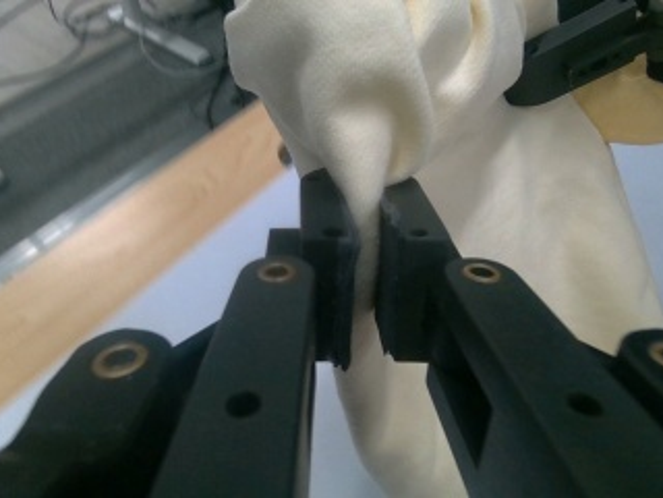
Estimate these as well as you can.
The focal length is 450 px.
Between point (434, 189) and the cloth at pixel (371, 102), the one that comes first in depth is the cloth at pixel (371, 102).
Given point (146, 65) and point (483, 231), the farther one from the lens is point (146, 65).
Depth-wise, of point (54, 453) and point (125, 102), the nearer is point (54, 453).
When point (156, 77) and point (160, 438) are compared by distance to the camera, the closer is point (160, 438).
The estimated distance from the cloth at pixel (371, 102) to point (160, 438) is 2.9 inches.
